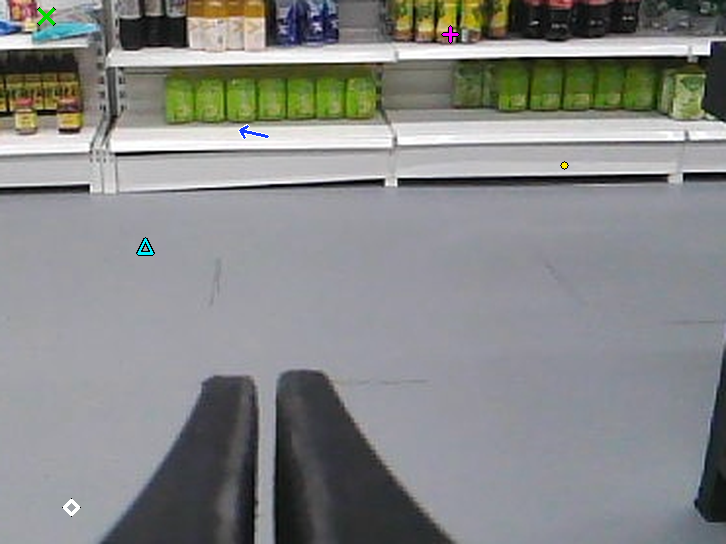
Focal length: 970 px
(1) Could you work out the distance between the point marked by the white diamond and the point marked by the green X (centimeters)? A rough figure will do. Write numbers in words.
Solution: One hundred ninety-two centimetres
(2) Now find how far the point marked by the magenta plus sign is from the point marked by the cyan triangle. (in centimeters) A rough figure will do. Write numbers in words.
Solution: One hundred sixteen centimetres
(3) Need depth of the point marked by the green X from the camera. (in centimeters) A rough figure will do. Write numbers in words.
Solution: Two hundred ninety-seven centimetres
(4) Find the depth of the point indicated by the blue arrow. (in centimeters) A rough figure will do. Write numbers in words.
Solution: Three hundred one centimetres
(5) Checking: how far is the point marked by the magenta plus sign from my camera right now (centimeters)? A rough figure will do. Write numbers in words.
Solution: Two hundred ninety-nine centimetres
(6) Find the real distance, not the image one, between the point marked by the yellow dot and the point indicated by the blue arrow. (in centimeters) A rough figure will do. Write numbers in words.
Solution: One hundred one centimetres
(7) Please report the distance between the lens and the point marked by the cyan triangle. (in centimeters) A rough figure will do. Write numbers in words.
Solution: Two hundred fifty-seven centimetres
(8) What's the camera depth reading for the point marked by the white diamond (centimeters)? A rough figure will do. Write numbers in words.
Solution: One hundred fifty-eight centimetres
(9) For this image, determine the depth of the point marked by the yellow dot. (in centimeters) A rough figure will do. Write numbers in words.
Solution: Three hundred five centimetres
